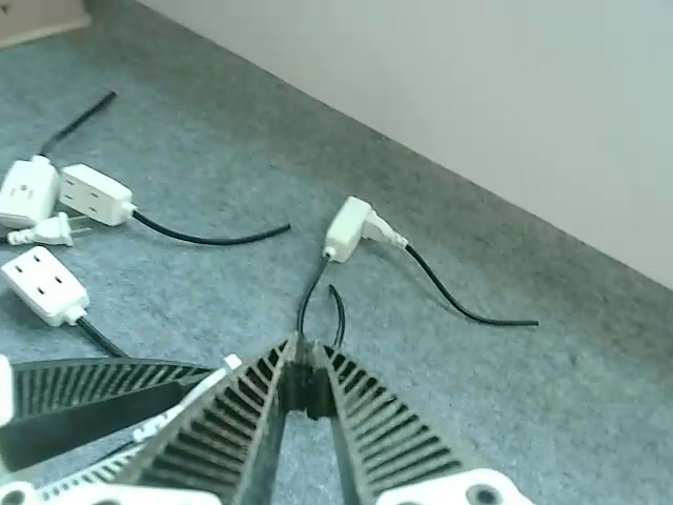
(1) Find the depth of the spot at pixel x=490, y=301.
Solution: 38.4 cm
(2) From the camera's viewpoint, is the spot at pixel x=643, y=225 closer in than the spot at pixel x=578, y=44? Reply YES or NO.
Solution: NO
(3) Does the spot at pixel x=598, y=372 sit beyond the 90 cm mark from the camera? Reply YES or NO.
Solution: NO
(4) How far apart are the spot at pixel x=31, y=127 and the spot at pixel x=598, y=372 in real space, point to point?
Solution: 50.0 cm
